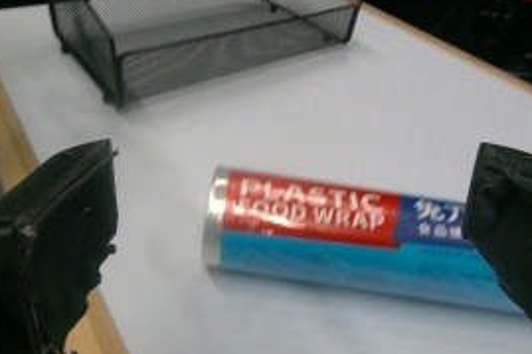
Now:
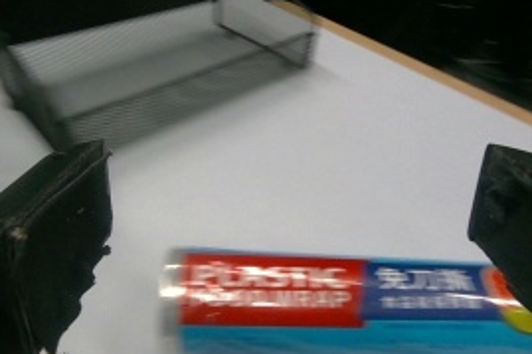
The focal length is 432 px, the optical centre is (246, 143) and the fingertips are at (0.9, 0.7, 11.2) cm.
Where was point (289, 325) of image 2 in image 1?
[328, 239]
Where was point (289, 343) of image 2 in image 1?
[326, 258]
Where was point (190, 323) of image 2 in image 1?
[232, 230]
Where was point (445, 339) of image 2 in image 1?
[475, 268]
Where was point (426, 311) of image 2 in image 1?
[458, 240]
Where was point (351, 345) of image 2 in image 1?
[384, 266]
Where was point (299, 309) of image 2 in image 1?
[338, 226]
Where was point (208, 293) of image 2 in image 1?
[252, 207]
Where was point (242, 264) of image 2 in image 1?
[285, 185]
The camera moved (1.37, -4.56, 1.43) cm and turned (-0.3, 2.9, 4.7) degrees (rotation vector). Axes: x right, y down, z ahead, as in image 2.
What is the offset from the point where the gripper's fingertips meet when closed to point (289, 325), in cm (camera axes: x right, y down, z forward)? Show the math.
In image 1: (328, 239)
Lens distortion: small
Corrected for the turn = (328, 239) rotated by (0.3, -2.9, -4.7) degrees = (313, 230)
Shift in y = 230 - 325 = -95 px
Pixels from centre = 230 - 143 = 87 px
Depth = (focal length * move down - pixels from centre * move ahead) / shift = (432 * (-4.56) - 87 * 1.43) / (-95) = (-1969.92 - 124.41) / (-95) = -2094.33 / (-95) = 22.0 cm
Right of the camera = (x - centre x) * depth / focal length = (289 - 246) * 22.0 / 432 = 2.2 cm
Down from the camera = (y - centre y) * depth / focal length = (325 - 143) * 22.0 / 432 = 9.3 cm
From the fingertips = (right, down, depth) - fingertips = (2.2, 9.3, 22.0) - (0.9, 0.7, 11.2) = (1.3, 8.6, 10.8) cm
Between the fingers? no
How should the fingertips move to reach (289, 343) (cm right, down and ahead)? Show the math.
In image 1: (326, 258)
Lens distortion: small
Corrected for the turn = (326, 258) rotated by (0.3, -2.9, -4.7) degrees = (312, 249)
Shift in y = 249 - 343 = -94 px
Pixels from centre = 249 - 143 = 106 px
Depth = (focal length * move down - pixels from centre * move ahead) / shift = (432 * (-4.56) - 106 * 1.43) / (-94) = (-1969.92 - 151.58) / (-94) = -2121.5 / (-94) = 22.6 cm
Right of the camera = (x - centre x) * depth / focal length = (289 - 246) * 22.6 / 432 = 2.2 cm
Down from the camera = (y - centre y) * depth / focal length = (343 - 143) * 22.6 / 432 = 10.5 cm
From the fingertips = (right, down, depth) - fingertips = (2.2, 10.5, 22.6) - (0.9, 0.7, 11.2) = (1.3, 9.8, 11.4) cm
Between the fingers? no
